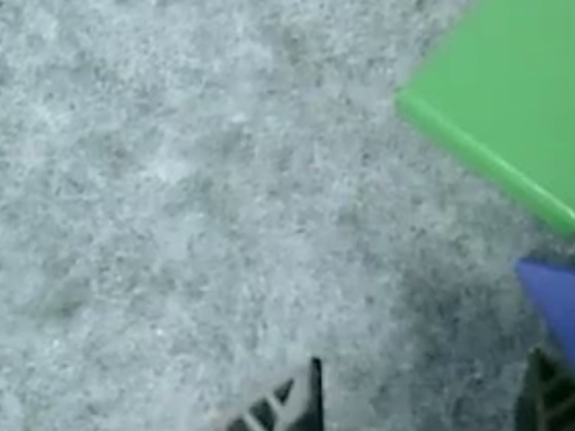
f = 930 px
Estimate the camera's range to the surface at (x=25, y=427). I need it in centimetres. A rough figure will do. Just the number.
16
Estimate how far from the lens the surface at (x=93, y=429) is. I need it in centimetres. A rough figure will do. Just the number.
16
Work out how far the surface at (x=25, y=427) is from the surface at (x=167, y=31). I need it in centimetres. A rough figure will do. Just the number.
7
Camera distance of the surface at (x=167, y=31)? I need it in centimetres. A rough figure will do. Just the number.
17
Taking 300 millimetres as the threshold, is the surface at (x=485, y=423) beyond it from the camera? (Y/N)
N
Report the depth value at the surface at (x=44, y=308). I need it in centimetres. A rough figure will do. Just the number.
16
